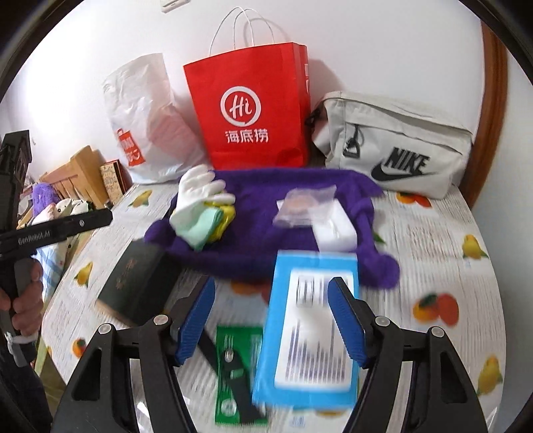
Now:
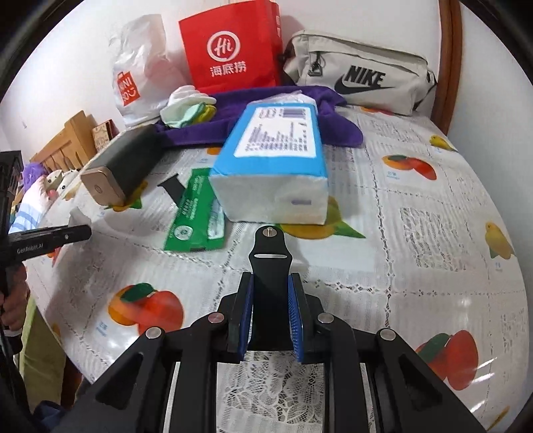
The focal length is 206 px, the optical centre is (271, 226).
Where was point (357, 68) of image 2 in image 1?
[400, 151]
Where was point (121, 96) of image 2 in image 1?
[124, 154]
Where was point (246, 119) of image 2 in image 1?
[281, 301]
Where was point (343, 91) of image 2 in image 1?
[381, 177]
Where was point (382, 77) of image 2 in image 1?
[425, 161]
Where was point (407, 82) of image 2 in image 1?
[450, 165]
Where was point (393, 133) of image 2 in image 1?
[429, 247]
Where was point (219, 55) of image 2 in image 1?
[235, 117]
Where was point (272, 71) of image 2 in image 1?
[299, 144]
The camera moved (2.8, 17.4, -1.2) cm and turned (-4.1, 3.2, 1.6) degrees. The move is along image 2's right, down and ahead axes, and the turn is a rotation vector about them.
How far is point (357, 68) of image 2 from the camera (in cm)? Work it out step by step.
Match in image 1: (400, 151)
Lens distortion: too large to triangulate
Depth by eye ≈ 31.2 cm
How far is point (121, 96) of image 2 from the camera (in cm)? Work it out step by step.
Match in image 1: (124, 154)
Lens distortion: too large to triangulate
Depth by eye ≈ 37.8 cm
